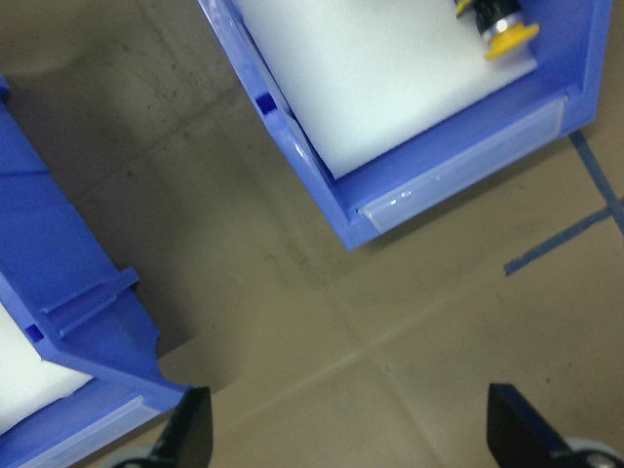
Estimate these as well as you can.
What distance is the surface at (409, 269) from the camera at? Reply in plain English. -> It's 38.6 cm away.
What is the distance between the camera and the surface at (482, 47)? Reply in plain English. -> Estimated at 34.8 cm.
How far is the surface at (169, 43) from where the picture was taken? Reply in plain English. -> Depth: 35.8 cm.
